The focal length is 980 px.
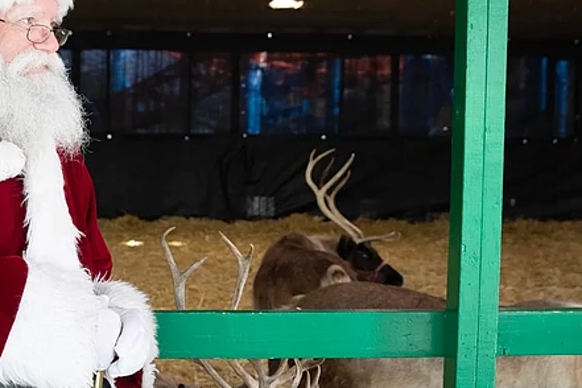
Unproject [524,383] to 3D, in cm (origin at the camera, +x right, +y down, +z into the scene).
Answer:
(81, 66, 350)

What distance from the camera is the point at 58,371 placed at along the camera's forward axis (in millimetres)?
1527

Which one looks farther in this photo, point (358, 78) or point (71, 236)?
point (358, 78)

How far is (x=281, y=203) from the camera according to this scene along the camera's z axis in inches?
490

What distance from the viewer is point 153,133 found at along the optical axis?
12521 mm

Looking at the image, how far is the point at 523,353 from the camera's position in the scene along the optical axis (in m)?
2.22

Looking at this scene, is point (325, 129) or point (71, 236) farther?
point (325, 129)

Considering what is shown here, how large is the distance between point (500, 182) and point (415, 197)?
10.7 metres

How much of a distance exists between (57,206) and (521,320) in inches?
42.8

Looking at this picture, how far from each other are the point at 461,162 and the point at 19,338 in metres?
1.05

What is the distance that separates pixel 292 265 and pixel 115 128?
7260 millimetres

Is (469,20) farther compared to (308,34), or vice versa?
(308,34)

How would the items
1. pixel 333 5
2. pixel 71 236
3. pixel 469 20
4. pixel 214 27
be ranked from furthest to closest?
pixel 214 27
pixel 333 5
pixel 469 20
pixel 71 236

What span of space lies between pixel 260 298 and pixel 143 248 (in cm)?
374

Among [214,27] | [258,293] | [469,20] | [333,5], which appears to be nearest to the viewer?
[469,20]

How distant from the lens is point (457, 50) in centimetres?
215

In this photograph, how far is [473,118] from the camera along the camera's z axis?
2115 millimetres

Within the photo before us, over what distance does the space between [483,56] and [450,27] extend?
10.6 m

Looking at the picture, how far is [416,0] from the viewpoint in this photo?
33.2 feet

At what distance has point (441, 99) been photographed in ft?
43.5

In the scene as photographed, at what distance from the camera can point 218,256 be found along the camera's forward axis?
9118mm

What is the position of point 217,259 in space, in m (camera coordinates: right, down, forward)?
(-0.68, 0.60, 8.94)

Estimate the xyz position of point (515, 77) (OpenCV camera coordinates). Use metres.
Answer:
(2.96, -1.55, 13.42)
